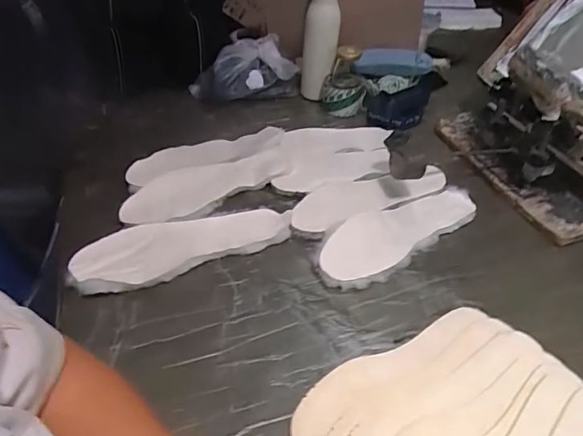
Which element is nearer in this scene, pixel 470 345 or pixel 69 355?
pixel 69 355

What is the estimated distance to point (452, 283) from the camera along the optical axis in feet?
1.93

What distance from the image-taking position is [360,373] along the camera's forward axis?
0.48 meters

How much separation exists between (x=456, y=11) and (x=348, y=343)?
1174 mm

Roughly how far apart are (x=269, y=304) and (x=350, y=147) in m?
0.36

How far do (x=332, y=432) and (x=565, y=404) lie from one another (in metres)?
0.23

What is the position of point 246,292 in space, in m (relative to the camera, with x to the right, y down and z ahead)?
(-0.057, 0.097, 0.581)

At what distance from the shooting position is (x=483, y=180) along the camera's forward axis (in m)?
0.76

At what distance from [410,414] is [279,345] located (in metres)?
0.16

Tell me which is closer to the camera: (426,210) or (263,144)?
(426,210)

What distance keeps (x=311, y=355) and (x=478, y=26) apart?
1.17 meters

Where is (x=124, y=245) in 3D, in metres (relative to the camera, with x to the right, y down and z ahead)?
(-0.232, 0.038, 0.626)

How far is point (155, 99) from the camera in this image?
1.06m

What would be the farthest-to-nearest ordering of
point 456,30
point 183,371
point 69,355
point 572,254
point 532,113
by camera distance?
point 456,30
point 532,113
point 572,254
point 183,371
point 69,355

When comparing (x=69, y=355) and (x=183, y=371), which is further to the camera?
(x=183, y=371)

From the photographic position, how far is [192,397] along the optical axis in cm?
47.9

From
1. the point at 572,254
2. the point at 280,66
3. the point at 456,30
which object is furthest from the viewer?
the point at 456,30

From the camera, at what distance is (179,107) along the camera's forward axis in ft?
3.45

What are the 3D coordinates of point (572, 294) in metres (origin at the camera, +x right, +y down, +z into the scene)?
(0.356, 0.097, 0.571)

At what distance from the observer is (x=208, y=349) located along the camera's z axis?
52.4 cm

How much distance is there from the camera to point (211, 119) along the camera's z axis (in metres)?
1.03

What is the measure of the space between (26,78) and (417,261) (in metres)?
0.69

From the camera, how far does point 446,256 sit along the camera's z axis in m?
0.62
